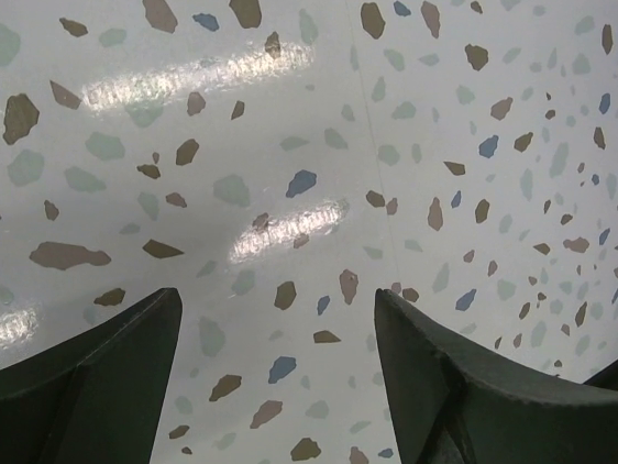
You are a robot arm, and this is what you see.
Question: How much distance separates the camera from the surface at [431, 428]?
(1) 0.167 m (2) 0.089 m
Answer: 2

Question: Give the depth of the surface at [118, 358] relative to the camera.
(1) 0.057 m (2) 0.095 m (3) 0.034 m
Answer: 2

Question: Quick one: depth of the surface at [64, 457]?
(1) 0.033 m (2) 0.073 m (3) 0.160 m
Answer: 2

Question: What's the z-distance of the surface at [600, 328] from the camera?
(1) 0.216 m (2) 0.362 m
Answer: 2

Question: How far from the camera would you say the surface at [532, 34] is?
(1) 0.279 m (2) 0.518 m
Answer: 1

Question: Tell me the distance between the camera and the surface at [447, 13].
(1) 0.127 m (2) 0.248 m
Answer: 2

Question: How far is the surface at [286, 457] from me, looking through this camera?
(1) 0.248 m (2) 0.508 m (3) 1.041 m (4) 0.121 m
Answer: 1

